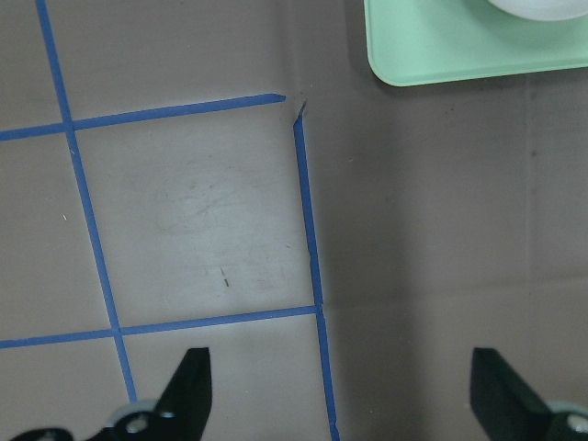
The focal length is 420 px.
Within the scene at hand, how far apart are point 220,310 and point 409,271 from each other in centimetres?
23.5

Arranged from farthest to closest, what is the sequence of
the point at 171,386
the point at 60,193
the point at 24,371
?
the point at 24,371 → the point at 60,193 → the point at 171,386

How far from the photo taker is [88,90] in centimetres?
47.4

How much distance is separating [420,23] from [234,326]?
0.406 meters

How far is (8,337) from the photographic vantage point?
538 mm

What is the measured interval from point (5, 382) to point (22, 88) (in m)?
0.374

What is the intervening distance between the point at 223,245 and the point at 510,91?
363 mm

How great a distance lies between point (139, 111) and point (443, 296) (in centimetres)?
41.7

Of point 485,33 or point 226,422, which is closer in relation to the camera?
point 485,33

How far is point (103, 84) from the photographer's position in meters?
0.472

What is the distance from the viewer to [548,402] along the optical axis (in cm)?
54.3

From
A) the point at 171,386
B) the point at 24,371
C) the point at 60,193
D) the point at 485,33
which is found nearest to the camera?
the point at 171,386

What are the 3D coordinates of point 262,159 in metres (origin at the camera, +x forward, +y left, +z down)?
(0.487, 0.041, -0.069)

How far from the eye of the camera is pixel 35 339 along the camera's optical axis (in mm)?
539

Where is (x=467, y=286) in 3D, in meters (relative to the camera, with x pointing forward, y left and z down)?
(0.510, -0.203, 0.080)

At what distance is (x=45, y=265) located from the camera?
518 mm

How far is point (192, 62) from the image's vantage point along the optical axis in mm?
466

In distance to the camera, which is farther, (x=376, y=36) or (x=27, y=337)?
(x=27, y=337)

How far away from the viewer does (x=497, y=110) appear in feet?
1.491

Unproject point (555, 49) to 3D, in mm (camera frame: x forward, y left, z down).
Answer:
(436, -265, -176)

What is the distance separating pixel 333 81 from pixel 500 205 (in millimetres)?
232

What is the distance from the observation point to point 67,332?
536 mm

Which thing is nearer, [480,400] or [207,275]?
[480,400]
